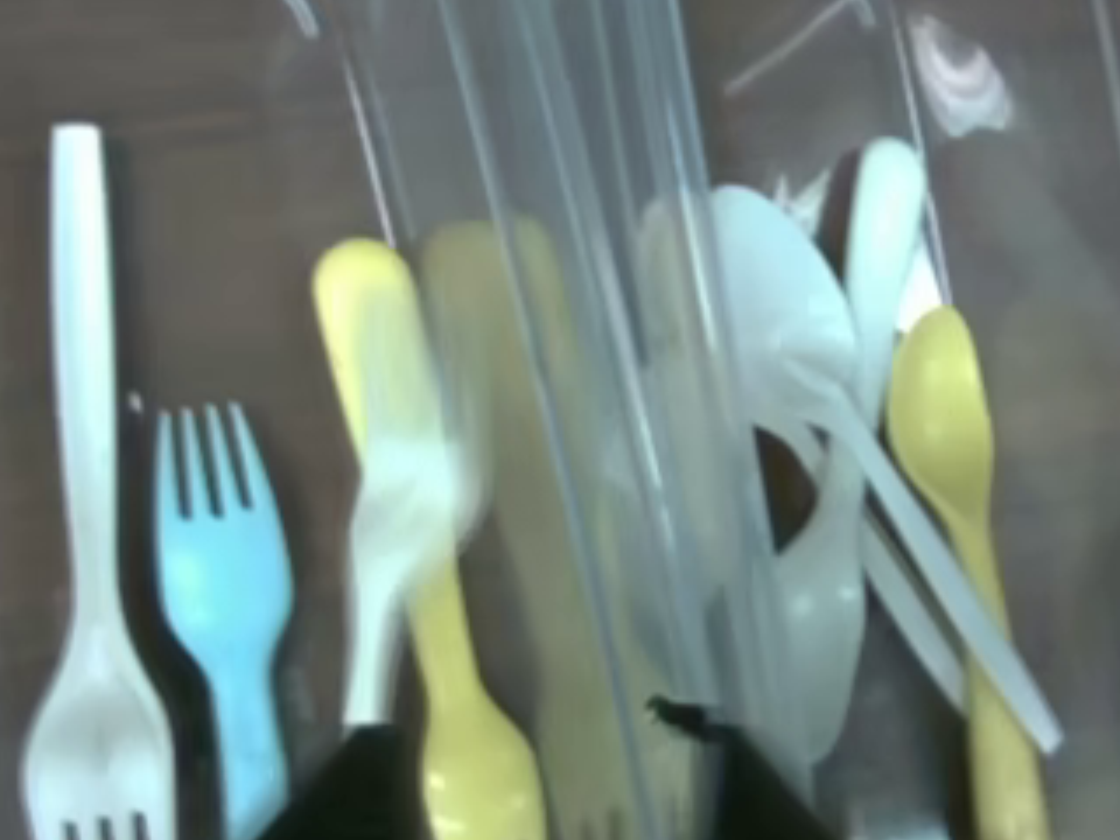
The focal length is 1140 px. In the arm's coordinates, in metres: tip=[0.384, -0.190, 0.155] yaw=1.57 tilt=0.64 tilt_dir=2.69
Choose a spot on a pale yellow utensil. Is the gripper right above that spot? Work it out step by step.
Pale yellow utensil: pixel (943, 414)
Spot straight below the gripper: (320, 609)
Error right in the picture ≈ 0.154 m
Error up in the picture ≈ 0.048 m
Picture right, in the arm's axes = (cos(yaw), sin(yaw)) = (cos(1.57), sin(1.57)) = (0.001, 1.000)
Picture up, in the arm's axes = (-sin(yaw), cos(yaw)) = (-1.000, 0.001)
Move = error right · picture right + error up · picture up = 0.154 · (0.001, 1.000) + 0.048 · (-1.000, 0.001) = (-0.048, 0.154) m
Goal = tip + move = (0.384, -0.190) + (-0.048, 0.154) = (0.336, -0.036) m
Distance to move = √((-0.048)² + 0.154²) = 0.161 m
Lined up (within 0.02 m)? 0.161 ≥ 0.02, so no
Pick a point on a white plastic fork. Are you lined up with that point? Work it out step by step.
White plastic fork: pixel (103, 743)
Spot straight below the gripper: (320, 609)
Error right in the picture ≈ -0.043 m
Error up in the picture ≈ -0.025 m
Picture right, in the arm's axes = (cos(yaw), sin(yaw)) = (cos(1.57), sin(1.57)) = (0.001, 1.000)
Picture up, in the arm's axes = (-sin(yaw), cos(yaw)) = (-1.000, 0.001)
Move = error right · picture right + error up · picture up = -0.043 · (0.001, 1.000) + (-0.025) · (-1.000, 0.001) = (0.025, -0.043) m
Goal = tip + move = (0.384, -0.190) + (0.025, -0.043) = (0.409, -0.233) m
Distance to move = √(0.025² + (-0.043)²) = 0.050 m
Lined up (within 0.02 m)? 0.050 ≥ 0.02, so no
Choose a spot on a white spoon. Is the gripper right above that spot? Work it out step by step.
White spoon: pixel (792, 337)
Spot straight below the gripper: (320, 609)
Error right in the picture ≈ 0.106 m
Error up in the picture ≈ 0.064 m
Picture right, in the arm's axes = (cos(yaw), sin(yaw)) = (cos(1.57), sin(1.57)) = (0.001, 1.000)
Picture up, in the arm's axes = (-sin(yaw), cos(yaw)) = (-1.000, 0.001)
Move = error right · picture right + error up · picture up = 0.106 · (0.001, 1.000) + 0.064 · (-1.000, 0.001) = (-0.064, 0.106) m
Goal = tip + move = (0.384, -0.190) + (-0.064, 0.106) = (0.320, -0.084) m
Distance to move = √((-0.064)² + 0.106²) = 0.124 m
Lined up (within 0.02 m)? 0.124 ≥ 0.02, so no
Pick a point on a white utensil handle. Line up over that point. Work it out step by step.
White utensil handle: pixel (78, 148)
Spot straight below the gripper: (320, 609)
Error right in the picture ≈ -0.054 m
Error up in the picture ≈ 0.097 m
Picture right, in the arm's axes = (cos(yaw), sin(yaw)) = (cos(1.57), sin(1.57)) = (0.001, 1.000)
Picture up, in the arm's axes = (-sin(yaw), cos(yaw)) = (-1.000, 0.001)
Move = error right · picture right + error up · picture up = -0.054 · (0.001, 1.000) + 0.097 · (-1.000, 0.001) = (-0.097, -0.054) m
Goal = tip + move = (0.384, -0.190) + (-0.097, -0.054) = (0.287, -0.244) m
Distance to move = √((-0.097)² + (-0.054)²) = 0.111 m
Already lined up (within 0.02 m)? 0.111 ≥ 0.02, so no
